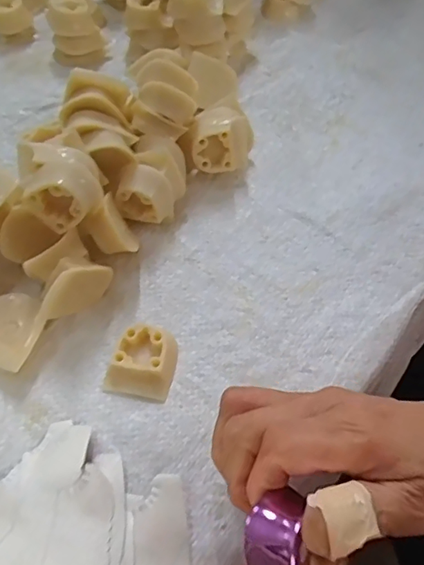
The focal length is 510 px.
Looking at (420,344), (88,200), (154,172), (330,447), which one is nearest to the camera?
(330,447)

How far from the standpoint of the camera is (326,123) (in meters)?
0.438

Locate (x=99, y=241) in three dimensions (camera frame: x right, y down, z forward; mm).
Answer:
(-70, -25, 322)

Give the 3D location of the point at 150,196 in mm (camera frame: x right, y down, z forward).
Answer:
(-40, -57, 338)

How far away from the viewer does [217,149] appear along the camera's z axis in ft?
1.210

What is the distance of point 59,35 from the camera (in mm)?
451

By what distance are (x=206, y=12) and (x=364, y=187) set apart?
0.188 meters

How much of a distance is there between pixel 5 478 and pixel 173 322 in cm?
12.8

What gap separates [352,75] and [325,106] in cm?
4.6

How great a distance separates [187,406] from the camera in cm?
29.4

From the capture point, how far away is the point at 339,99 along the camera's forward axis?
449mm

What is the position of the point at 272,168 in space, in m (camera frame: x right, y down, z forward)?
(0.048, -0.090, 0.404)

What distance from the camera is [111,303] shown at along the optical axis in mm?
334

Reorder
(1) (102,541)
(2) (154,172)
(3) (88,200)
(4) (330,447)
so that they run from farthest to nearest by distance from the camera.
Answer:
(2) (154,172), (3) (88,200), (1) (102,541), (4) (330,447)

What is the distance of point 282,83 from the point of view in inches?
18.04

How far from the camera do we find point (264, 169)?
404mm

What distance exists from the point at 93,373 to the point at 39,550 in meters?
0.097

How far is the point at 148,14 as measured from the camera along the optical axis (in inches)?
17.85

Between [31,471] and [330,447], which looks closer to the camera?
[330,447]

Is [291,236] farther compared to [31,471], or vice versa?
[291,236]

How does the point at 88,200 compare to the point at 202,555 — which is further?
the point at 88,200

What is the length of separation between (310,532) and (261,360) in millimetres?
151

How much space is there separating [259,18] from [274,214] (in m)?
0.272
